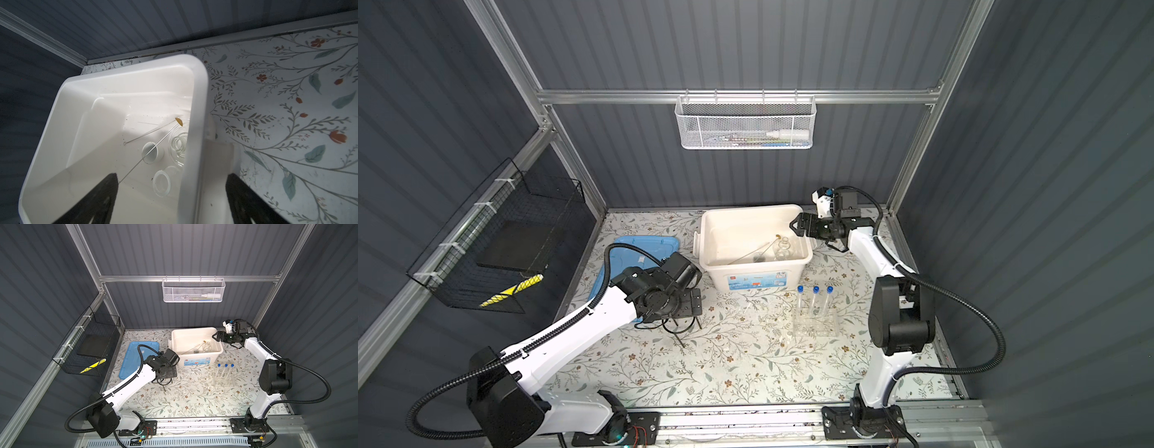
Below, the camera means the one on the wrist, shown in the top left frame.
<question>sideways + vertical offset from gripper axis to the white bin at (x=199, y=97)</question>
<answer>0.9 inches to the right, then 1.9 inches up</answer>
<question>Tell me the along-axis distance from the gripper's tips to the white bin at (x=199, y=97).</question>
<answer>approx. 1.4 inches</answer>
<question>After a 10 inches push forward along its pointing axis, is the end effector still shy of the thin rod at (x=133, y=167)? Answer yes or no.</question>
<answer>no</answer>
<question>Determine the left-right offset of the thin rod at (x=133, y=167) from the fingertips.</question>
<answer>3.9 inches to the left</answer>
